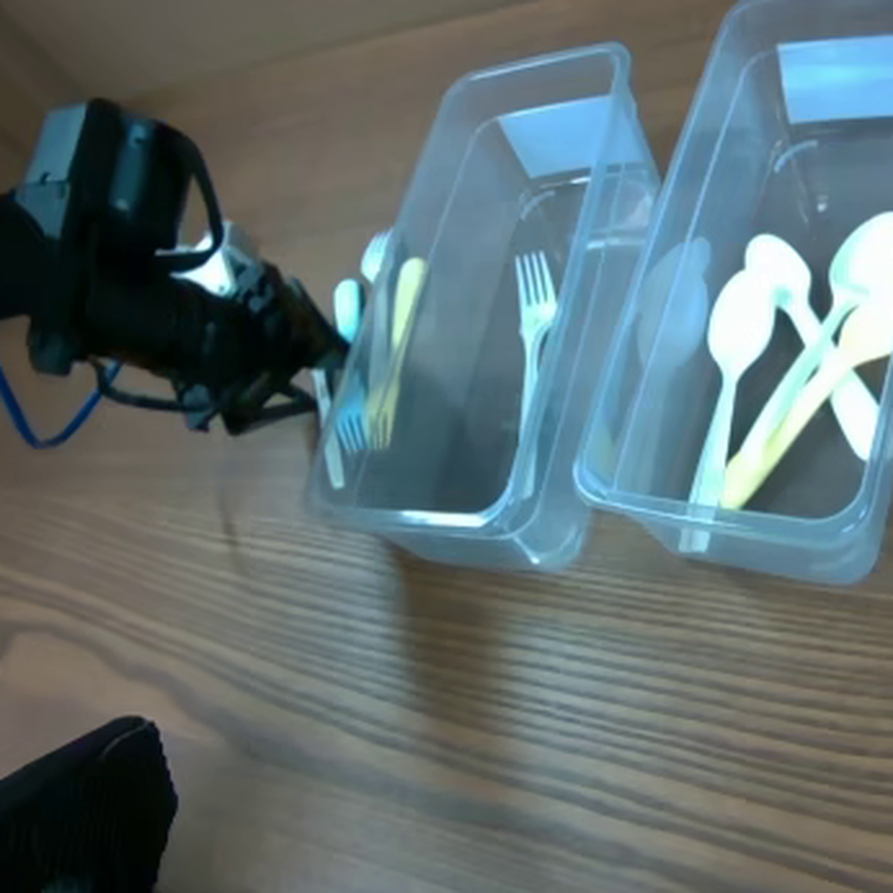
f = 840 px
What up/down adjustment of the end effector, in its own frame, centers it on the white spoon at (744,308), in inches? 2.0 down
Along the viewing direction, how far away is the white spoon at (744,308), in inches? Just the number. 18.8
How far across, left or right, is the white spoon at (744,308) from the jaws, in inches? 3.7 right
